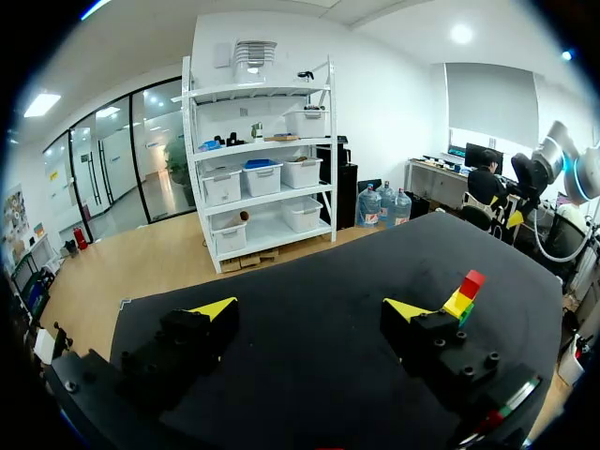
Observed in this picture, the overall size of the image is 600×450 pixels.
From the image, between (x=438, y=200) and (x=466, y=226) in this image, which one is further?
(x=438, y=200)

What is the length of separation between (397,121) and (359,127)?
26.40 inches

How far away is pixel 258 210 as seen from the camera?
6.208ft

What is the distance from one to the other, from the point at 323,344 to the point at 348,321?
0.063 meters

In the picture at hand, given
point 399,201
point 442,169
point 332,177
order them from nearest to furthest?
point 332,177 < point 399,201 < point 442,169

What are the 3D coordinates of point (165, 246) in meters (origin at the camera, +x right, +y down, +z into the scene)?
(-1.670, 0.197, 1.852)

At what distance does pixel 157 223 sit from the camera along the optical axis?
93.94 inches

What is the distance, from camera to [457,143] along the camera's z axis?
229.1 centimetres

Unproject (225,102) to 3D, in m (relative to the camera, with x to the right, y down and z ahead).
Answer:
(-0.736, -1.116, 1.366)

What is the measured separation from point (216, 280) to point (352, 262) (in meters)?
0.324

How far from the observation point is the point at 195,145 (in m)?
1.327

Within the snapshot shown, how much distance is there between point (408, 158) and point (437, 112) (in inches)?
45.23

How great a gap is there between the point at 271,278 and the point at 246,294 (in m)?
0.068

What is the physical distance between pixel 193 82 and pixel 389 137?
2299 mm

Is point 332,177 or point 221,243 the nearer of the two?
point 221,243

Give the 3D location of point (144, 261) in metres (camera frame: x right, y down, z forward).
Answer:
(-1.771, 0.345, 1.565)

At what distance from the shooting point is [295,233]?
1.719 meters

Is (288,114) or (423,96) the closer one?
(288,114)

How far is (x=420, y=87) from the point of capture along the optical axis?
2.038 meters

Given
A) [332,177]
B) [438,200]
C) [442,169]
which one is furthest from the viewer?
[438,200]

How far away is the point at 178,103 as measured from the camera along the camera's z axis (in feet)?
5.891

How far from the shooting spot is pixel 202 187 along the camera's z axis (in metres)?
1.277

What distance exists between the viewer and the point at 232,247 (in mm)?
1495
